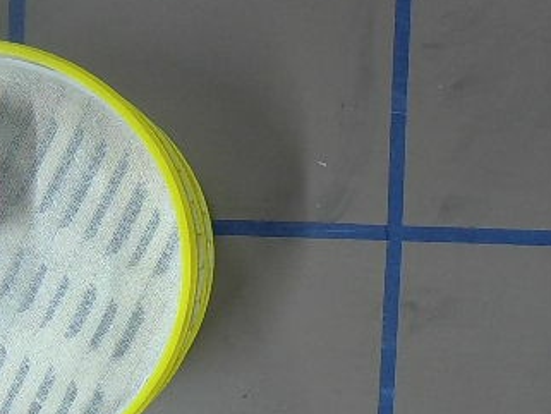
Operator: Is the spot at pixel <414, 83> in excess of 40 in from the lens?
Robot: No
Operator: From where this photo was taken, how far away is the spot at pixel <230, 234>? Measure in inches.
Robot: 19.8
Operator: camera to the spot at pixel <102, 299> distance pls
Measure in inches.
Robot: 16.4
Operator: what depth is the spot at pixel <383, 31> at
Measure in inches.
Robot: 19.8
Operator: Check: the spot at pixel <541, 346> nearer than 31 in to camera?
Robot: Yes
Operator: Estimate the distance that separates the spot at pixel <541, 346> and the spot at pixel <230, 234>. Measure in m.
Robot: 0.213
